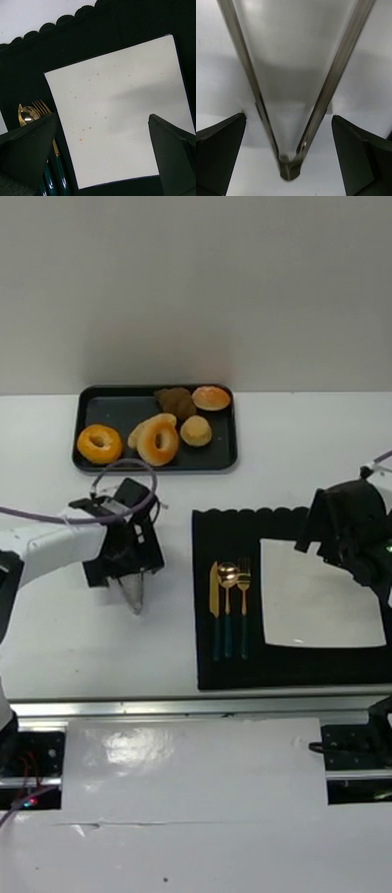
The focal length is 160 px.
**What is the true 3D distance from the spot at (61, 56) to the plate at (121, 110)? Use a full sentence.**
The estimated distance from the plate at (121, 110) to the spot at (61, 56) is 14 centimeters.

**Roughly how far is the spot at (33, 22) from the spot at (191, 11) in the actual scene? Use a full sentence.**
A straight line from the spot at (33, 22) to the spot at (191, 11) would be 27 centimeters long.

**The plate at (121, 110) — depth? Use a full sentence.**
Looking through the camera, the plate at (121, 110) is about 26 centimeters away.

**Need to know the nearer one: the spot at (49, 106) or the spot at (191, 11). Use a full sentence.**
Of the spot at (49, 106) and the spot at (191, 11), nearest the camera position is the spot at (191, 11).

